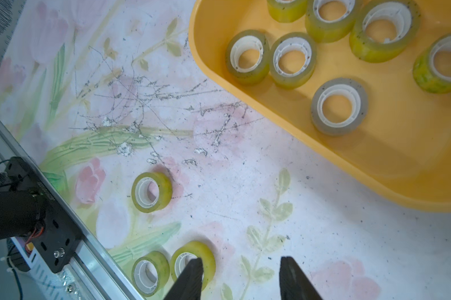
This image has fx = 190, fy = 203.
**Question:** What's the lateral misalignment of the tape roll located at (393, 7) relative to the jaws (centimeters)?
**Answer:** 13.3 cm right

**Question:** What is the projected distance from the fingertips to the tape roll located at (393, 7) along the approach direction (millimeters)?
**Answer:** approx. 143 mm

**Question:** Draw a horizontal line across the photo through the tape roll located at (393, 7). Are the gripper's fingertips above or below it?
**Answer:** below

